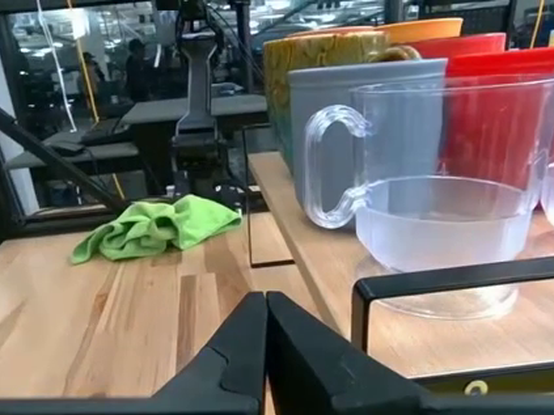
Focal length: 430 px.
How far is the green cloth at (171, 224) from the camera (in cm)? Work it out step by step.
Actual size ≈ 25.7 cm
Edge pixels: (87, 237), (239, 215)
Apparent size = √((239 - 87)² + (237 - 215)²) = 154 px
Depth = focal length · actual size / apparent size = 430 · 25.7 / 154 = 71.8 cm
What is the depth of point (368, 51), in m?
0.313
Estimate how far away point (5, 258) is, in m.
0.705
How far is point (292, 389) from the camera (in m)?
0.076
